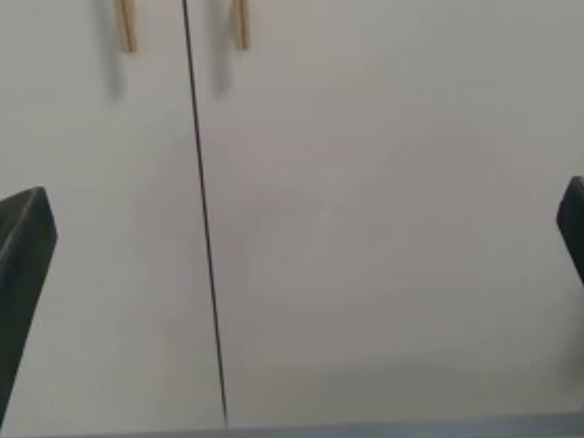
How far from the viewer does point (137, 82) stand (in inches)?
20.05

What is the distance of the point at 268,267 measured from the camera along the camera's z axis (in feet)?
2.04

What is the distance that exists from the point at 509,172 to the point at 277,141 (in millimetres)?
205

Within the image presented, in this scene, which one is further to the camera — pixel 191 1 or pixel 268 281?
pixel 268 281

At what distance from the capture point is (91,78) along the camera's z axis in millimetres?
503

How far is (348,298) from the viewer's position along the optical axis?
2.146 ft

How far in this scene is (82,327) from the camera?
2.106ft

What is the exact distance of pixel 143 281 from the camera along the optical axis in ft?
2.02

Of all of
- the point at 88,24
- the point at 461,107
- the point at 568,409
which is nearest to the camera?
the point at 88,24

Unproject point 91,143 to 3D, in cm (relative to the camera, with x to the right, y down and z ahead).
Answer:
(-16.1, -6.0, 53.3)

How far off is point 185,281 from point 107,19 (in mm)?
248

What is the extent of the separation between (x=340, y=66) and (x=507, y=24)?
0.422 feet

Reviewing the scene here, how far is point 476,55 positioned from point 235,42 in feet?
0.61

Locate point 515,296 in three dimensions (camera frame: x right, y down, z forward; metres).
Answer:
(0.220, 0.077, 0.677)

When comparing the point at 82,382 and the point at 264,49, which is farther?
the point at 82,382

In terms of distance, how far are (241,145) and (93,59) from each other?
13.3 cm

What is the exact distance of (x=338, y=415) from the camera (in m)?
0.75

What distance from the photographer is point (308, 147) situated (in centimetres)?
55.7

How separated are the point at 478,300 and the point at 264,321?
0.695 ft

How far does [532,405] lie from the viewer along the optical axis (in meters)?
0.78

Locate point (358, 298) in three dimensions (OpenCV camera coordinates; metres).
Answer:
(0.063, 0.077, 0.656)

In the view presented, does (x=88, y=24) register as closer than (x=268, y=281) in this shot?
Yes

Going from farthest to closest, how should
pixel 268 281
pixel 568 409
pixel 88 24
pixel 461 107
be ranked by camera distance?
1. pixel 568 409
2. pixel 268 281
3. pixel 461 107
4. pixel 88 24
